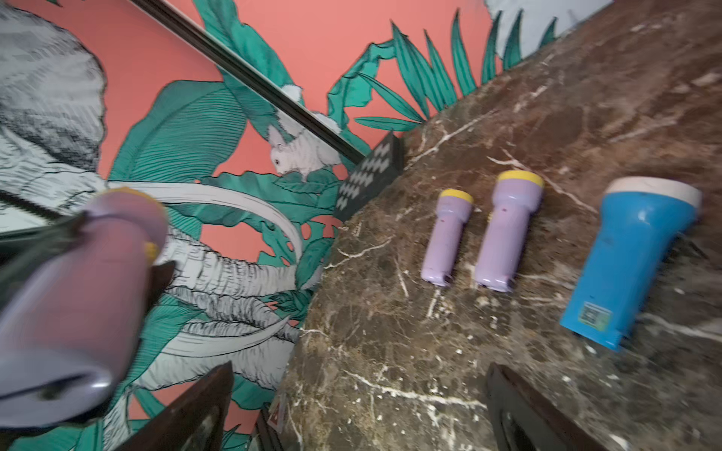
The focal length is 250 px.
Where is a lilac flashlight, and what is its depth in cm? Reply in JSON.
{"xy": [520, 185], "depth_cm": 26.7}
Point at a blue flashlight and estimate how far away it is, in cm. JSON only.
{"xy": [650, 207], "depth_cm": 17.6}
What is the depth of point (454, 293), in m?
0.326
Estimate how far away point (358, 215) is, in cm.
67.0
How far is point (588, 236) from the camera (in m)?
0.234
